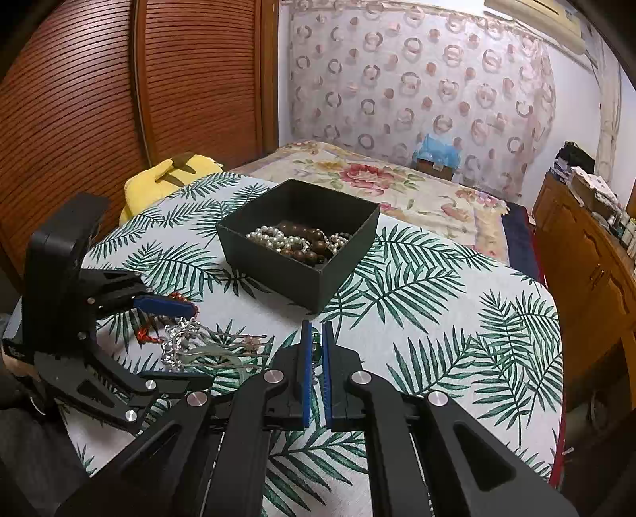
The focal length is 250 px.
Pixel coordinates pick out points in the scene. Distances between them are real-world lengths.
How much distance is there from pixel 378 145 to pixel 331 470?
2.192 metres

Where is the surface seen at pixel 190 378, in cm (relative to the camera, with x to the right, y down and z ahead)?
(-8.7, 7.5, 14.1)

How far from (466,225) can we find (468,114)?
4.143 feet

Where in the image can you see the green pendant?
(315, 344)

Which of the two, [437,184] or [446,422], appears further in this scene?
[437,184]

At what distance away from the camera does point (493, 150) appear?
1396 millimetres

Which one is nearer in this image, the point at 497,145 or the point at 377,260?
the point at 377,260

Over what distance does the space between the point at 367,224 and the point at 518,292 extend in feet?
0.742

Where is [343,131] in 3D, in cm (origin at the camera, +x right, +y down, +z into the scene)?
(24.2, -122.0, 194.2)

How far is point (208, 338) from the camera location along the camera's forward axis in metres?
0.202

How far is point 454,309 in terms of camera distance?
8.91 inches

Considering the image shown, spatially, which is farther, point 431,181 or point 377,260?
point 431,181

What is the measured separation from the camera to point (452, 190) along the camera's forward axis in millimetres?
1097

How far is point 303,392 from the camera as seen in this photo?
0.074 metres

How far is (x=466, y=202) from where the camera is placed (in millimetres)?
1022

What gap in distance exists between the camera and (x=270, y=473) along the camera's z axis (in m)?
0.123

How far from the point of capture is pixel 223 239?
0.241m

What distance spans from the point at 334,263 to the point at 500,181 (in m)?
2.090
